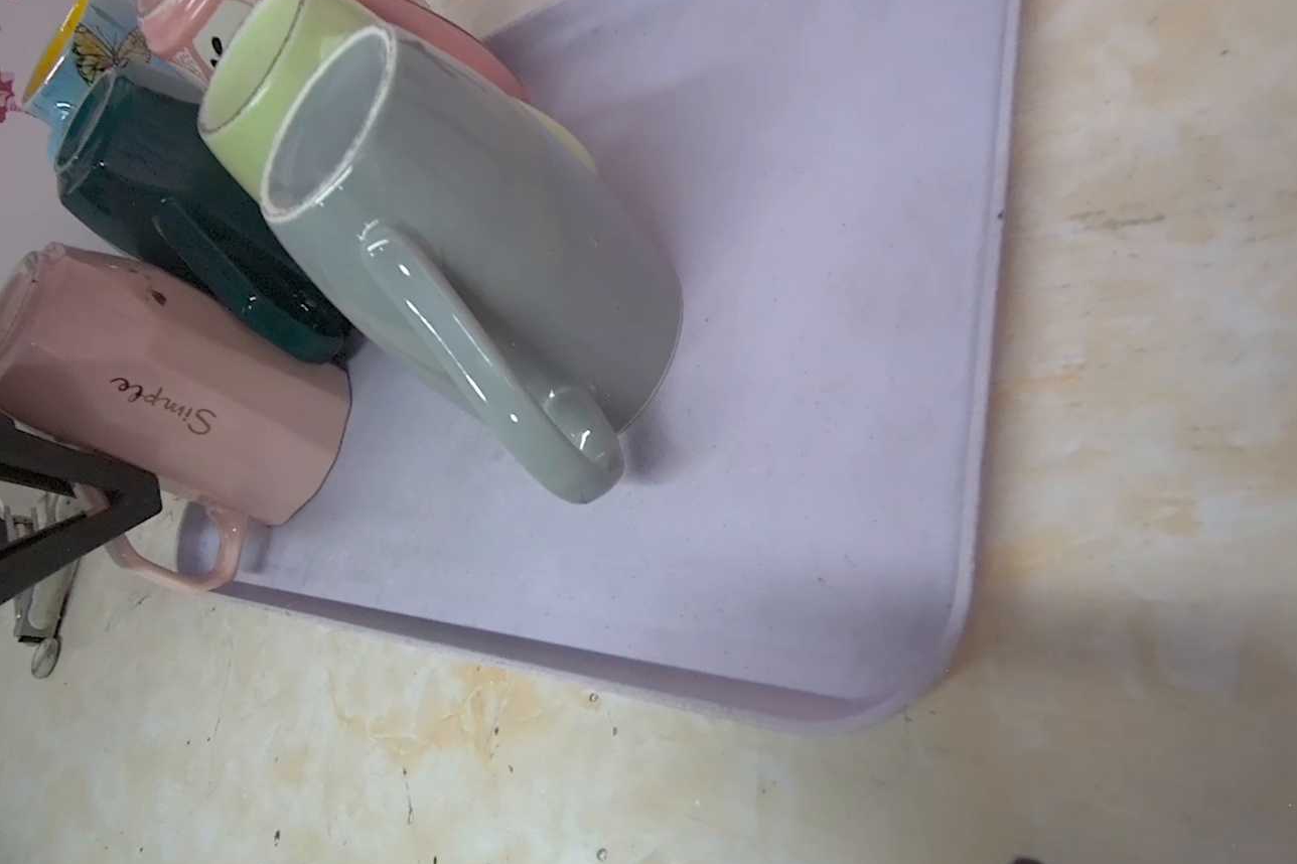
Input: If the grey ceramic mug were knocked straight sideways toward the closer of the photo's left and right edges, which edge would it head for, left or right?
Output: left
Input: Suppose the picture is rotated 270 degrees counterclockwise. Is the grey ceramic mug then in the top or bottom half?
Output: top
